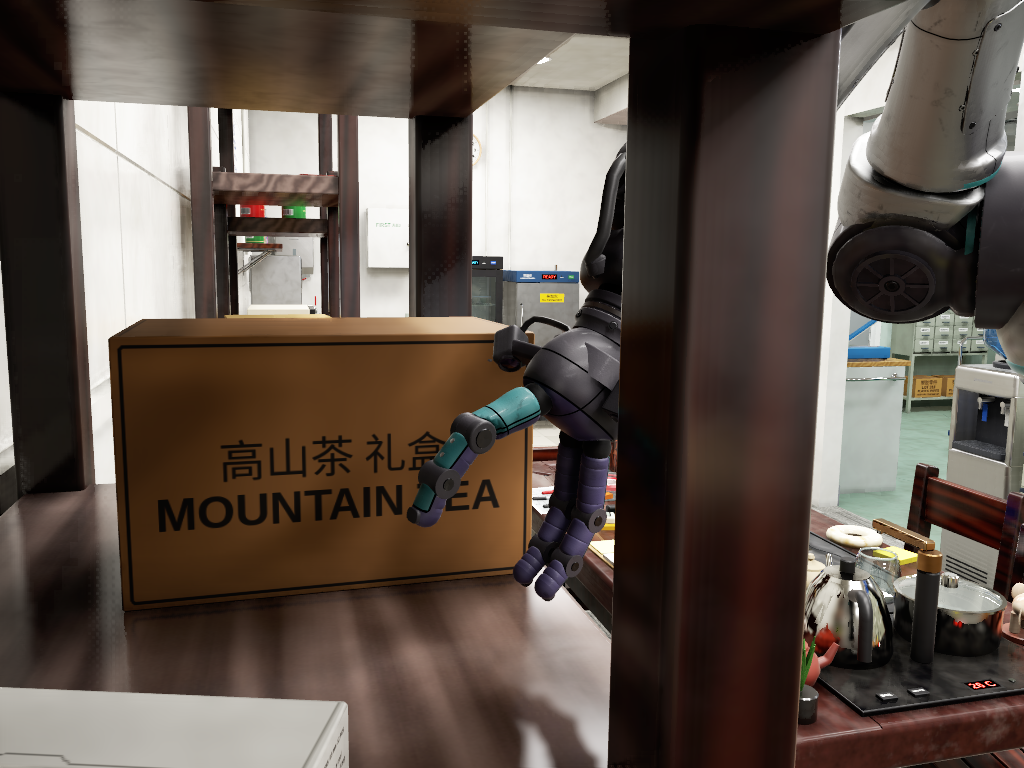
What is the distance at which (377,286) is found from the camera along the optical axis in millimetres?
6948

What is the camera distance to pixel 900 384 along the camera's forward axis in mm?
5182

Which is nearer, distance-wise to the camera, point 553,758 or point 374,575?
point 553,758

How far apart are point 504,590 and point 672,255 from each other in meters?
0.27

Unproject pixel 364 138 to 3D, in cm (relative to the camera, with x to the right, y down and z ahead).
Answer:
(-115.9, -192.9, 676.3)

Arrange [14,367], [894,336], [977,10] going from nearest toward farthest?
[977,10]
[14,367]
[894,336]

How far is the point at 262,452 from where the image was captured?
429mm

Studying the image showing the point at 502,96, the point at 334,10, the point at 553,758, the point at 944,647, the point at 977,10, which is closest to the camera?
the point at 334,10

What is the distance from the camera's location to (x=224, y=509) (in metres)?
0.43

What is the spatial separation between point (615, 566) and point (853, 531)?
1934 millimetres

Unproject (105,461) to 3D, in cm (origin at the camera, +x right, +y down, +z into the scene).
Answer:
(-50.6, 9.7, 107.2)

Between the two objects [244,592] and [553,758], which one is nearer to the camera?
[553,758]

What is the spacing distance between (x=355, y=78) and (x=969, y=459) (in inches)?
134.00

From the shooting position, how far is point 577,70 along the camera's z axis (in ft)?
21.09

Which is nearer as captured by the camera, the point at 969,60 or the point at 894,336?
the point at 969,60

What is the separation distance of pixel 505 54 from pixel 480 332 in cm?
15.2

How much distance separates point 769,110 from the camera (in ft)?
0.75

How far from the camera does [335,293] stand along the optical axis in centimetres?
252.6

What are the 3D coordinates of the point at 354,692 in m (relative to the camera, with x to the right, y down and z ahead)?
(-0.063, 0.124, 0.346)

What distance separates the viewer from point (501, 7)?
20.8 cm

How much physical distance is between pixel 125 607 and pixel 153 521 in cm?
4.5

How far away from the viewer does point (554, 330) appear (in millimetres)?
6870

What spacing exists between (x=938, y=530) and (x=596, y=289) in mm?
4730
